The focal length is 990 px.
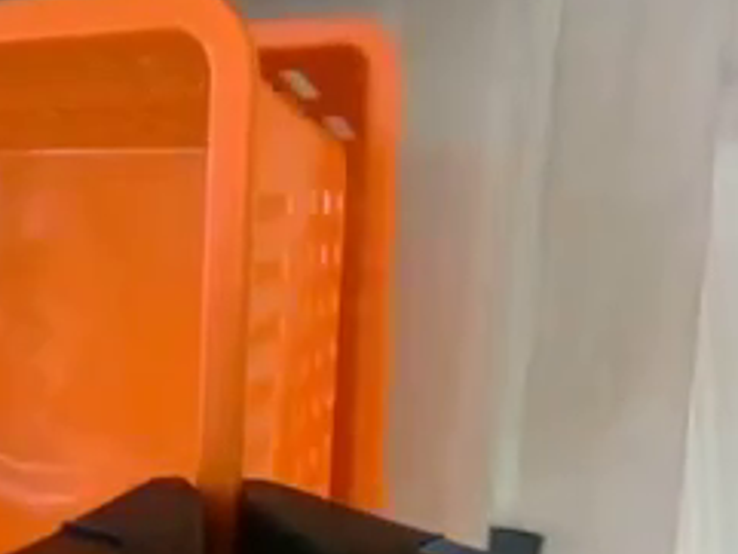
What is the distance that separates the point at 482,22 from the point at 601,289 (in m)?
0.091

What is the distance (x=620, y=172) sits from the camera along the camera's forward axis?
326 mm

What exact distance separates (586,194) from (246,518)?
254 millimetres

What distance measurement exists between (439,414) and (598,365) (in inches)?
1.99

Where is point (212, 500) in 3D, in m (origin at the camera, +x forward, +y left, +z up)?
(0.101, 0.016, -0.023)

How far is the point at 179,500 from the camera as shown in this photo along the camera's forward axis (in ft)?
0.311

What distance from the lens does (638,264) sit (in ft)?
1.064

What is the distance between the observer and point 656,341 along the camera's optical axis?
323 mm

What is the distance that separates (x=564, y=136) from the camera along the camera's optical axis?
32.9 centimetres

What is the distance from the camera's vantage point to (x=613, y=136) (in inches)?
12.85

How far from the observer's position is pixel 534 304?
0.331m

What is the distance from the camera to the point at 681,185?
322 mm

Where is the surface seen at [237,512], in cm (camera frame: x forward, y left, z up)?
(9.1, 1.2, -2.2)

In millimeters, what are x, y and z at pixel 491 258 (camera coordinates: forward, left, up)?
(334, -36, 5)

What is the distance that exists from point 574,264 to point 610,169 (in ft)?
0.098

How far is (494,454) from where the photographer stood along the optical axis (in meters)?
0.333
